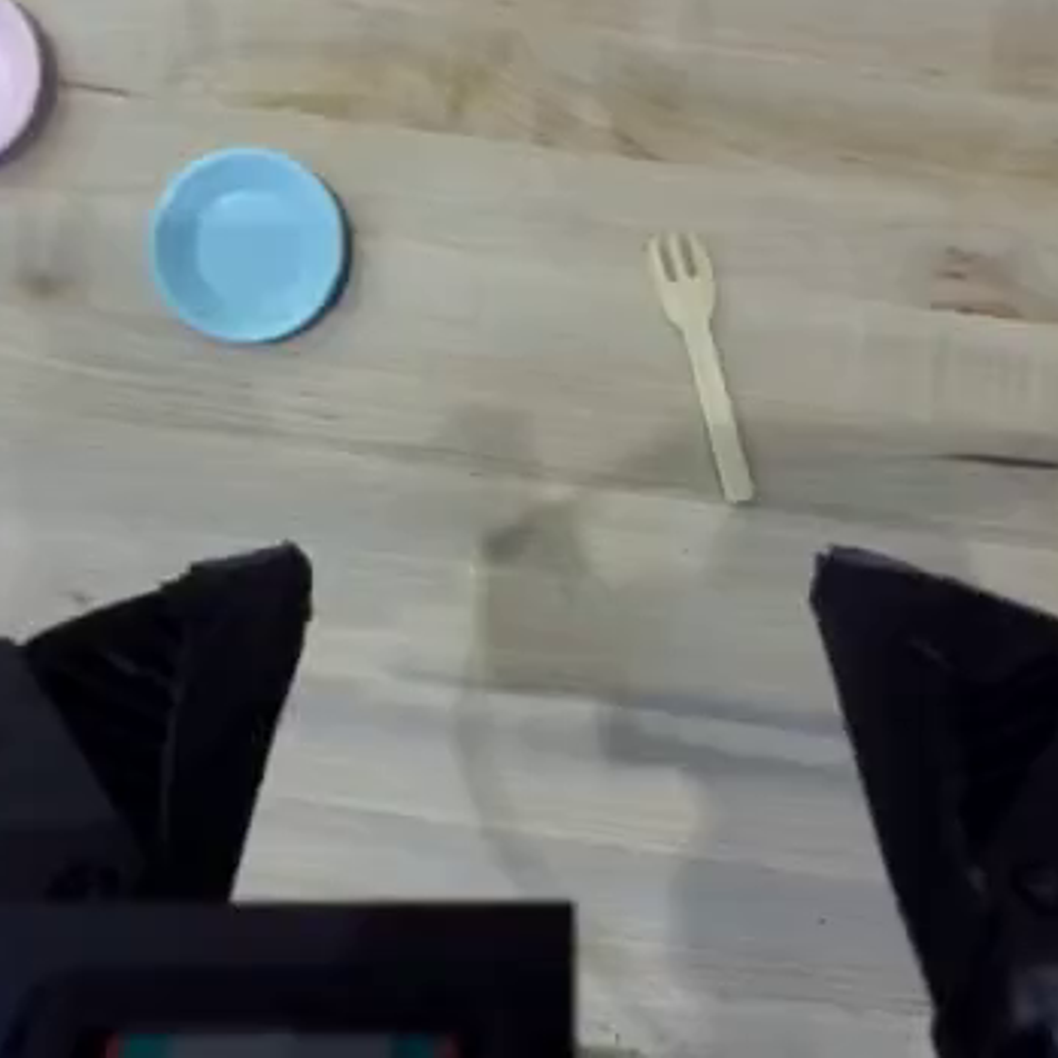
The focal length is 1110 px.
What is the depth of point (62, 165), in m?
0.460
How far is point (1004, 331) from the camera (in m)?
0.461
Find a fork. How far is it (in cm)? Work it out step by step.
Location: (701, 362)
Edge pixels: (671, 234), (748, 502)
Apparent size = sqrt((748 - 671)**2 + (502 - 234)**2) = 279 px
Actual size ~ 11.5 cm
Distance from the camera = focal length * actual size / apparent size = 1110 * 11.5 / 279 = 45.8 cm
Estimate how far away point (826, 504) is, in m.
0.462
